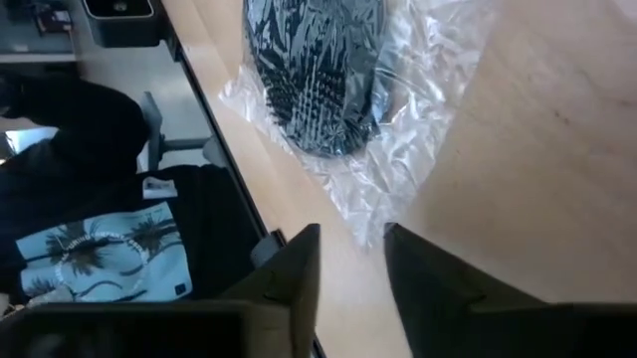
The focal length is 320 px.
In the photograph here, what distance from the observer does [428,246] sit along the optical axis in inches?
3.33

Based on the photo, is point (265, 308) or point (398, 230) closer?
point (265, 308)

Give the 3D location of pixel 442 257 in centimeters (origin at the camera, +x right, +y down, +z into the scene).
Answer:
(3.0, 1.8, 7.7)

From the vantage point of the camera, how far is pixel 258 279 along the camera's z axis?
66mm

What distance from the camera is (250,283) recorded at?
65mm

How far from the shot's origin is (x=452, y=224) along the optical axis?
0.369ft

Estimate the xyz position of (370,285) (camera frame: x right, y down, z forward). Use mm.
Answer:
(25, 51, 157)

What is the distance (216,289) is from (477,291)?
37.7 centimetres

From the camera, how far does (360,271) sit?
6.27 inches

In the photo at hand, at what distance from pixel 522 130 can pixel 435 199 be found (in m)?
0.036

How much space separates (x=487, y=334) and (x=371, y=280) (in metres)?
0.107

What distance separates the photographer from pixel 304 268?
7.2cm

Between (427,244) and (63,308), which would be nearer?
(63,308)

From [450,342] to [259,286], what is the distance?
0.039 m

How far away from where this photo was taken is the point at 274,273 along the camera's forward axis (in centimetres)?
6.9

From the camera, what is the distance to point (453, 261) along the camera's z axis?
0.247 ft

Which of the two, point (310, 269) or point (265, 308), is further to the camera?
point (310, 269)
